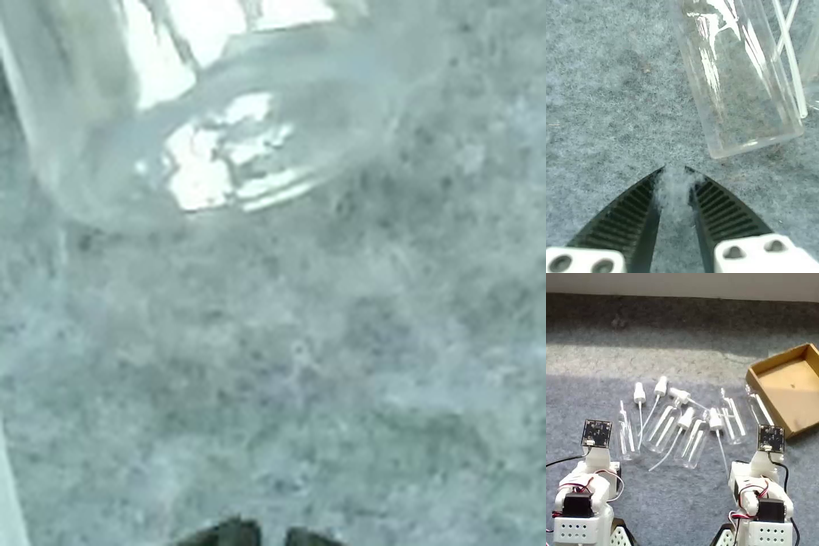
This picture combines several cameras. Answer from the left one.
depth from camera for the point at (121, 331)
The camera is 6 inches from the point at (121, 331).
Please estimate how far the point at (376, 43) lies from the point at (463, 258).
About 1 inch.
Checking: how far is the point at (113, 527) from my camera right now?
Looks like 6 inches.
